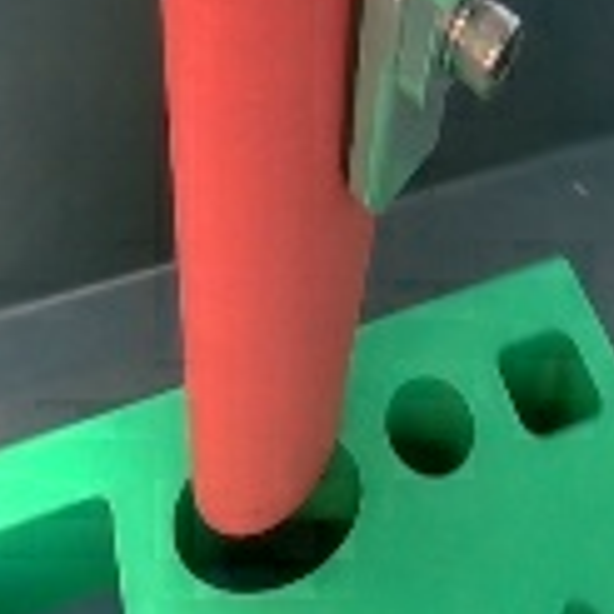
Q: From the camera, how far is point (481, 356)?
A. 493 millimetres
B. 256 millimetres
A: B. 256 millimetres
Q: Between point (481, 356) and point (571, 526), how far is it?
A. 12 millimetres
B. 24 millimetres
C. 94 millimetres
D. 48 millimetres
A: D. 48 millimetres
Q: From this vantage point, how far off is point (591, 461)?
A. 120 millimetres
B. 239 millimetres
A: B. 239 millimetres
